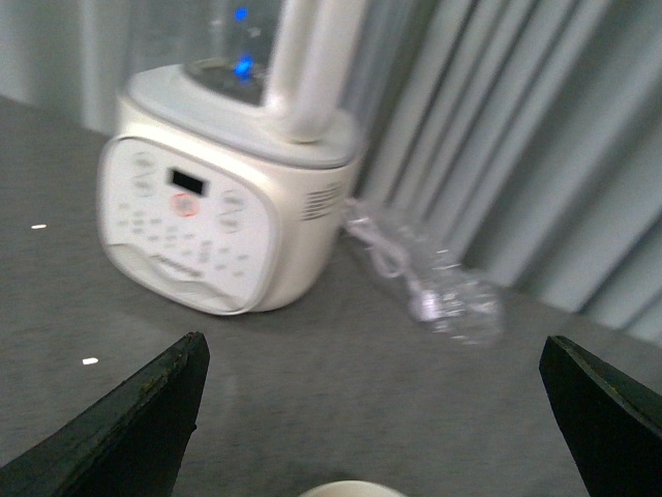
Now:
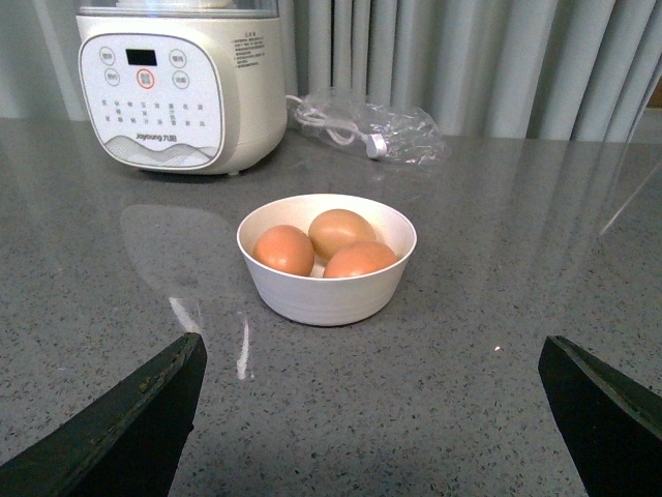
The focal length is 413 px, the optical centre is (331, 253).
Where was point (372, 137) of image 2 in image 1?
[424, 295]
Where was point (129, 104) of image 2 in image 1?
[153, 221]
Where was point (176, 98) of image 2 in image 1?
[215, 239]
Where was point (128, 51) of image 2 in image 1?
[172, 170]
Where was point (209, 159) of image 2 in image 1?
[234, 310]
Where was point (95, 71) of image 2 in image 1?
[122, 172]
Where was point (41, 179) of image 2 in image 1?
[19, 247]
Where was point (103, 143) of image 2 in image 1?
[106, 244]
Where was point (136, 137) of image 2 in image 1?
[149, 256]
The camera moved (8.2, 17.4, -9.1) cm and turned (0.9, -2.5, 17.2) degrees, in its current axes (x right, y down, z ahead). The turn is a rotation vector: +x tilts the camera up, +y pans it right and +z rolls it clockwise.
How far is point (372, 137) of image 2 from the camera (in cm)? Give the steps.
Match in image 1: (424, 295)
Lens distortion: small
Without the rotation = (424, 295) rotated by (-0.9, 2.5, -17.2) degrees = (452, 270)
Parallax in y = 270 - 137 = 133 px
Pixels from centre = 270 - 253 = 17 px
Depth = (focal length × move down - pixels from centre × move ahead) / parallax = (413 × 17.4 - 17 × (-9.1)) / 133 = (7186.2 - (-154.7)) / 133 = 7340.9 / 133 = 55.2 cm
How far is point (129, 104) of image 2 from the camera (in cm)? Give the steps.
Match in image 1: (153, 221)
Lens distortion: small
Without the rotation = (153, 221) rotated by (-0.9, 2.5, -17.2) degrees = (173, 278)
Parallax in y = 278 - 104 = 174 px
Pixels from centre = 278 - 253 = 25 px
Depth = (focal length × move down - pixels from centre × move ahead) / parallax = (413 × 17.4 - 25 × (-9.1)) / 174 = (7186.2 - (-227.5)) / 174 = 7413.7 / 174 = 42.6 cm
